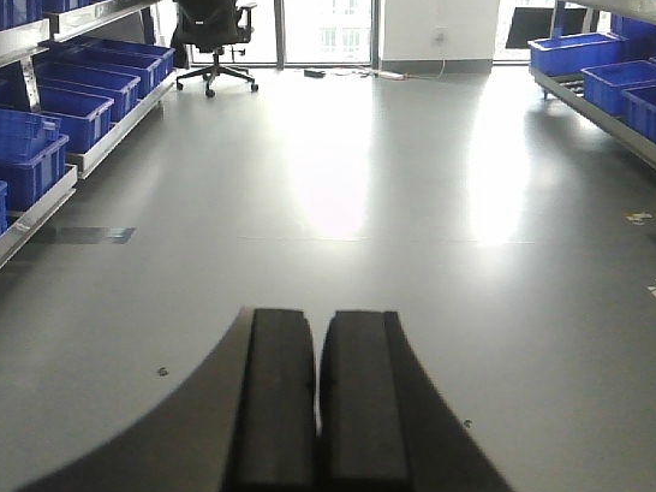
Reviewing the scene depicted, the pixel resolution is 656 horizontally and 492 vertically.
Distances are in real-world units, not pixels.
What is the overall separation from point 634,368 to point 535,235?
75.3 cm

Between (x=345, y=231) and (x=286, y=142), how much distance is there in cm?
115.5

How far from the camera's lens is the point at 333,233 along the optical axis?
2224 millimetres

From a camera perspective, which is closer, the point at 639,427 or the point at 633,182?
the point at 639,427

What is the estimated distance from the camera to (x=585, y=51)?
145.61 inches

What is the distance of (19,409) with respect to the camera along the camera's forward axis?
4.615ft

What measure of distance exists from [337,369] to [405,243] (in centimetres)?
209.1

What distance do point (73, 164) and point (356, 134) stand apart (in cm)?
159.8

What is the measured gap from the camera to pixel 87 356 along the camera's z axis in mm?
1581

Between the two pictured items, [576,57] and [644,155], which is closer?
[644,155]

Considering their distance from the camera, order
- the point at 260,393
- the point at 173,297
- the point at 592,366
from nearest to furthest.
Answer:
the point at 260,393 < the point at 592,366 < the point at 173,297

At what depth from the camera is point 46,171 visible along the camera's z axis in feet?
6.468

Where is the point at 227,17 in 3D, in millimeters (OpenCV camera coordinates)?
(-709, -1607, 4088)

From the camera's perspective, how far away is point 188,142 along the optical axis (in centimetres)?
322.0

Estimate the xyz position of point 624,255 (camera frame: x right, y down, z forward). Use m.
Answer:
(1.007, 0.031, 2.098)

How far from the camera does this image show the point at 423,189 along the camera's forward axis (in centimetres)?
262.2

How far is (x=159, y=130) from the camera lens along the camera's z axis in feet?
11.282

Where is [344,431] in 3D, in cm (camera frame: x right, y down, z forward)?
(0.2, 2.5, 8.3)

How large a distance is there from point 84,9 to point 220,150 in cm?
96.8

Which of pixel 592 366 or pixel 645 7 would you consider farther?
pixel 645 7

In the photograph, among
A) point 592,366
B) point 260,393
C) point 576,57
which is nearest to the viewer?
point 260,393

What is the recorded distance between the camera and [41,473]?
124.5 cm

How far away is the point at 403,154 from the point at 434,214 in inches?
29.26
